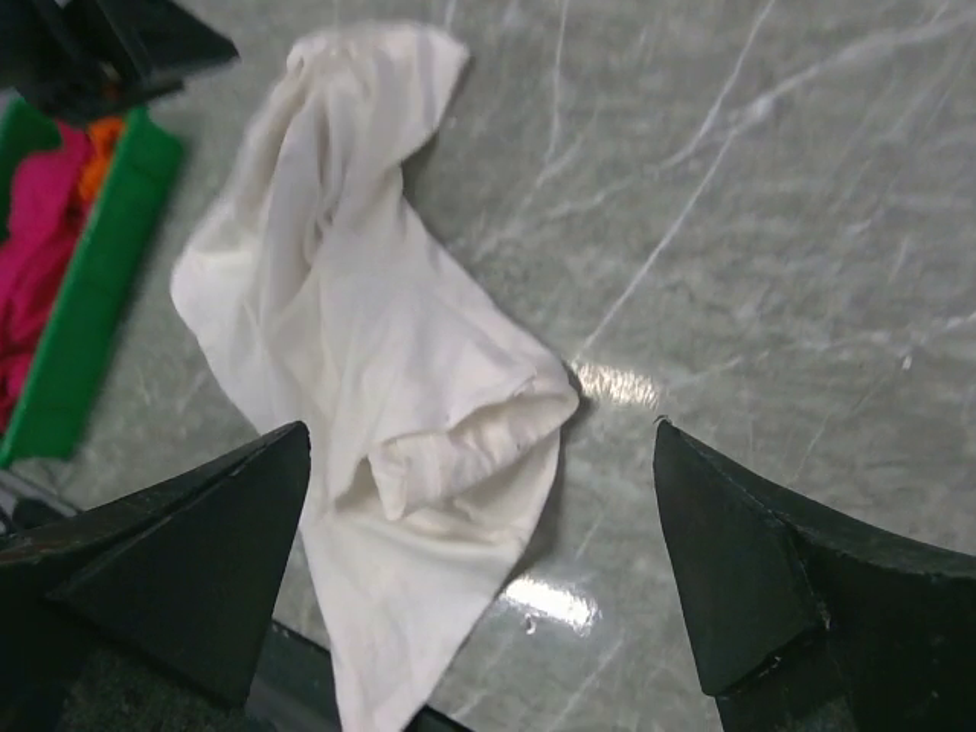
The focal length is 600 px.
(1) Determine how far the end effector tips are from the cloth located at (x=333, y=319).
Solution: 35.5 cm.
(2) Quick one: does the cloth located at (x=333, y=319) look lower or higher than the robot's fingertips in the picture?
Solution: Higher.
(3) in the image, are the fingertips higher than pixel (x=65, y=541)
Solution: Yes.
